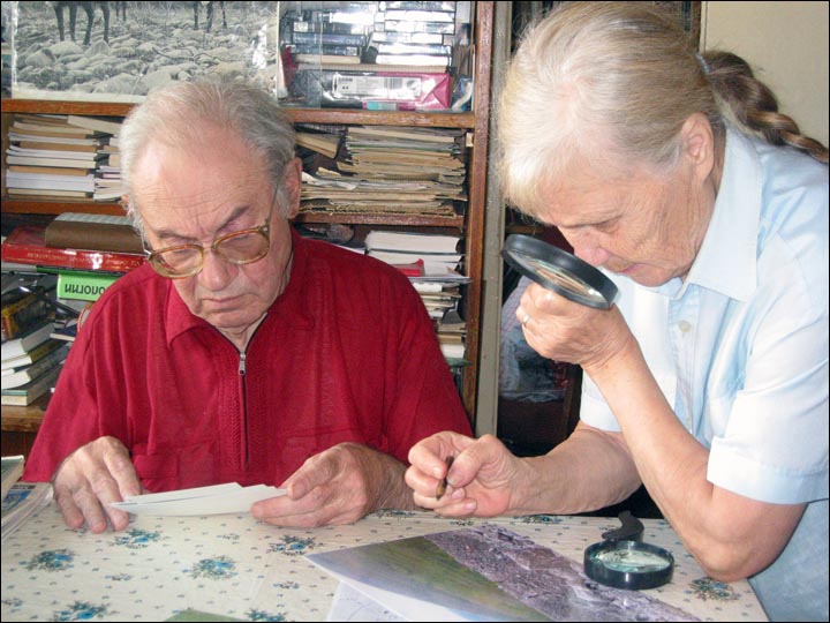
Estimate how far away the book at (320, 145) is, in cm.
264.6
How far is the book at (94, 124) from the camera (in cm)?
261.3
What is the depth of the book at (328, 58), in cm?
256.6
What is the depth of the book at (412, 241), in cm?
266.4
